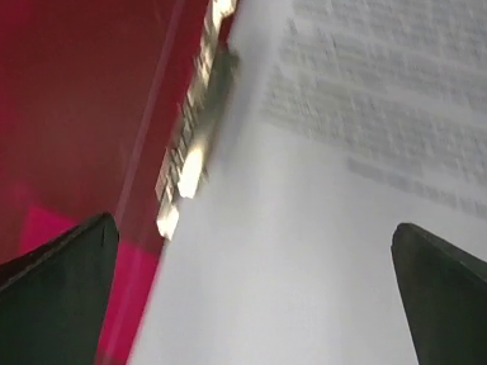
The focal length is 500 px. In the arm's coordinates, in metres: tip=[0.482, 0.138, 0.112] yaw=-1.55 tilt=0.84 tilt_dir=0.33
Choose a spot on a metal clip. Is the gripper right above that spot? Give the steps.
Metal clip: at (197, 122)
Spot straight below the gripper: (314, 196)
Gap right in the image ~ -0.058 m
Gap up in the image ~ 0.036 m
Image right, in the arm's axes = (cos(yaw), sin(yaw)) = (cos(-1.55), sin(-1.55)) = (0.021, -1.000)
Image up, in the arm's axes = (-sin(yaw), cos(yaw)) = (1.000, 0.021)
Move = gap right * image right + gap up * image up = -0.058 * (0.021, -1.000) + 0.036 * (1.000, 0.021) = (0.035, 0.059) m
Target = tip + move = (0.482, 0.138) + (0.035, 0.059) = (0.517, 0.197) m
Distance to move = sqrt(0.035**2 + 0.059**2) = 0.069 m
Lined up (within 0.02 m)? 0.069 >= 0.02, so no
